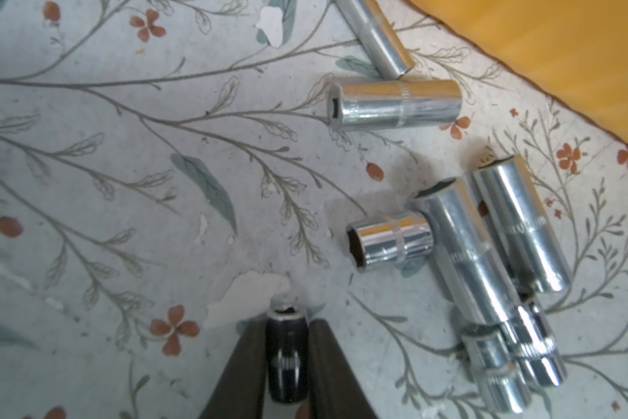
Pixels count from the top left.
<question>What distance separates the shallow yellow plastic storage box at column 588, row 7 from the camera? No need to be exact.</question>
<answer>85 mm</answer>
<question>For the gripper to line up with the shallow yellow plastic storage box at column 588, row 7, what vertical move in the end effector's frame is needed? No need to be exact.</question>
<answer>up: 93 mm</answer>
<question>Say whether the shallow yellow plastic storage box at column 588, row 7 is left of the gripper.</question>
<answer>nope</answer>
